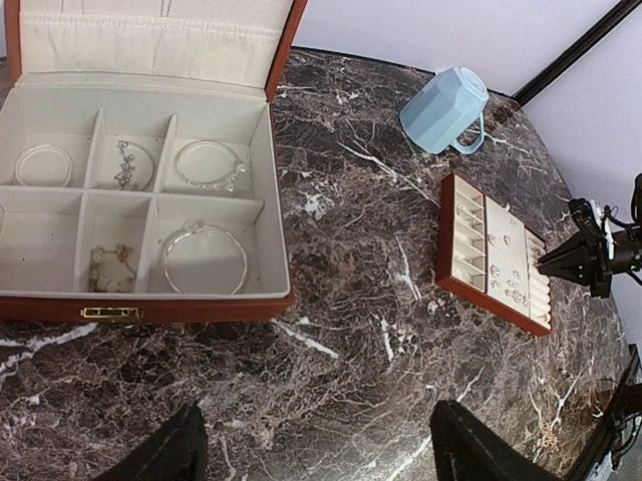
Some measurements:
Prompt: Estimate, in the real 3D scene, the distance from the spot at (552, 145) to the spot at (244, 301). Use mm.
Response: 914

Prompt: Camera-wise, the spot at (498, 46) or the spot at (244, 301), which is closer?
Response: spot at (244, 301)

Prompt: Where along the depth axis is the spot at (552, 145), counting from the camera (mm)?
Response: 741

